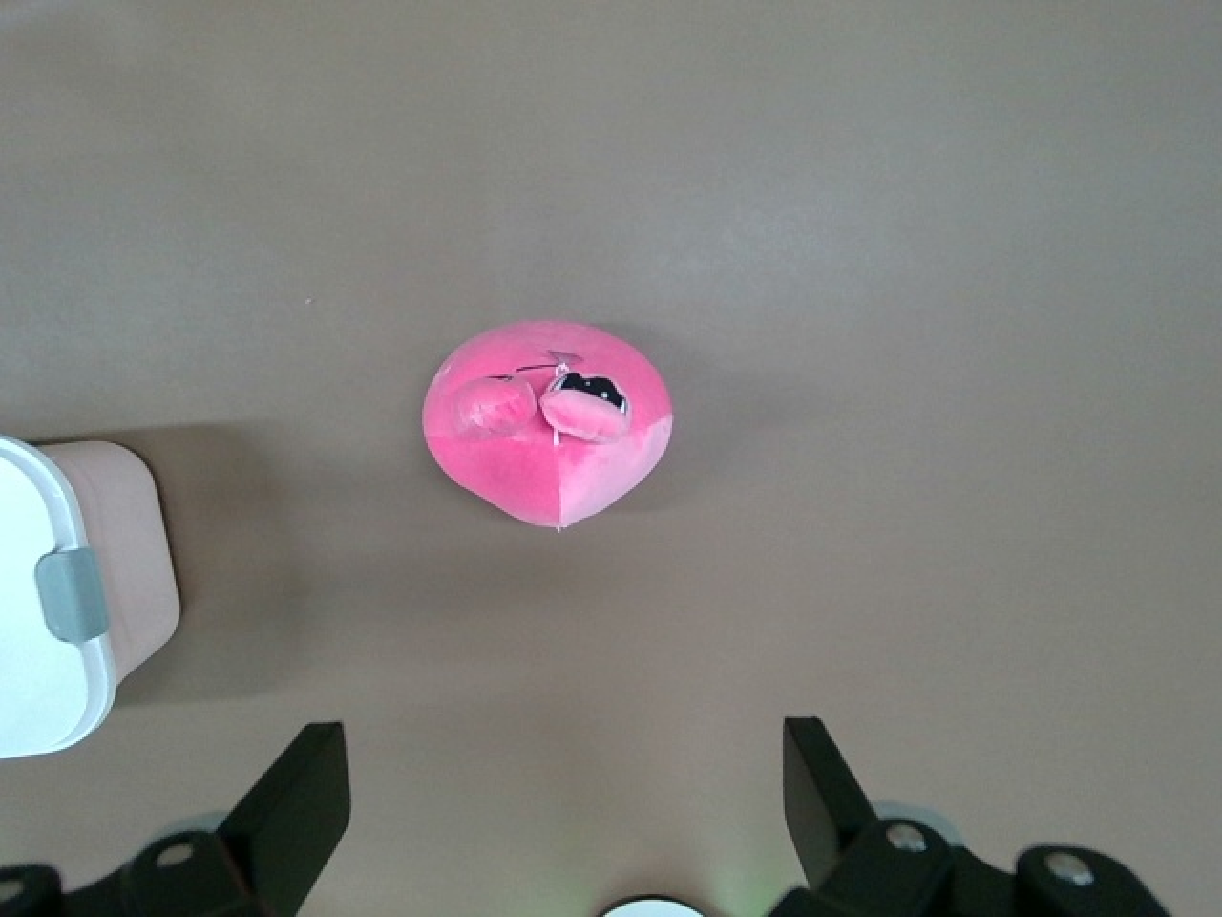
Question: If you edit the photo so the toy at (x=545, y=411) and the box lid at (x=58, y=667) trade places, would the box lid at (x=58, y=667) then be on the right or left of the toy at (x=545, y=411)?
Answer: Right

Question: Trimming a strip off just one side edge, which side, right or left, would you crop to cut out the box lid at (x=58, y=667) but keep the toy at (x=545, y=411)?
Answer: Left

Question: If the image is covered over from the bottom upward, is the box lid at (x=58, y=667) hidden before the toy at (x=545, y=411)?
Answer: Yes

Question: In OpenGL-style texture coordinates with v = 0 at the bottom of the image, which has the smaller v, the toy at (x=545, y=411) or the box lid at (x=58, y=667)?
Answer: The box lid

